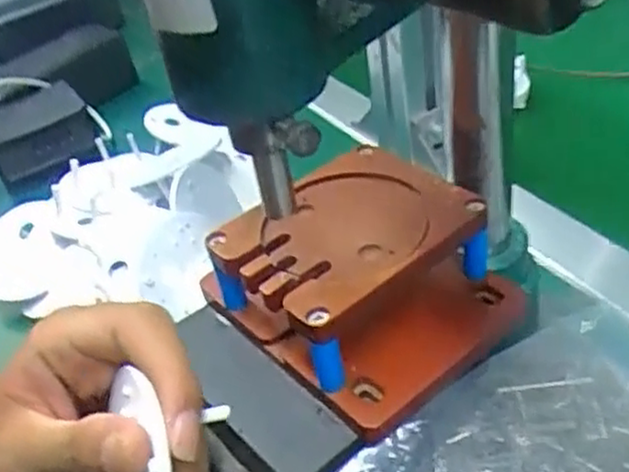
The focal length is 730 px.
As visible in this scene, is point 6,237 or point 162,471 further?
point 6,237

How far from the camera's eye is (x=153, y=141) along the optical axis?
1.700 ft

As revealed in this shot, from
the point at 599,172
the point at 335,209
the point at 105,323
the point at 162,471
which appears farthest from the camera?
the point at 599,172

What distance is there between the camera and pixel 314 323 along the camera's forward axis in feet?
0.788

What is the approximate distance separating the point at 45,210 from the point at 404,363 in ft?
0.794

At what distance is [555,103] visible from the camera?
527 mm

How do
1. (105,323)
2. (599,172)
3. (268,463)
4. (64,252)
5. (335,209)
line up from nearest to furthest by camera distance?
1. (105,323)
2. (268,463)
3. (335,209)
4. (64,252)
5. (599,172)

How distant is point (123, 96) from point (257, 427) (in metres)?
0.433

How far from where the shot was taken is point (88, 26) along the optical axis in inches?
25.33

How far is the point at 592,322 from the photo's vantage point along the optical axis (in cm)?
33.9

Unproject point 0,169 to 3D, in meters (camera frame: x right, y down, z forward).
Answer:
(-0.225, -0.048, 0.536)

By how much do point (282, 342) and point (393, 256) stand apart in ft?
0.180

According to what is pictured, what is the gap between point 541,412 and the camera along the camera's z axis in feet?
0.937

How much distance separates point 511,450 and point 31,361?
0.175 meters

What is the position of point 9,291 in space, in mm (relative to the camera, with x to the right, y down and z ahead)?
(-171, 31, 420)

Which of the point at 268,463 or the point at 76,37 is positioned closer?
the point at 268,463

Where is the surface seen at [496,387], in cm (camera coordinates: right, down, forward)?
(7.4, 6.2, 29.5)

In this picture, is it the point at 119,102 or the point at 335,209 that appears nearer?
the point at 335,209

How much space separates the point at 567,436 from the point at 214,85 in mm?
187

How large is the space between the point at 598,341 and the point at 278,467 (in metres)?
0.162

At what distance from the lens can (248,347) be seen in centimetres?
29.2

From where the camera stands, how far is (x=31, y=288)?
1.375 ft

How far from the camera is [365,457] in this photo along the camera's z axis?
0.826 ft
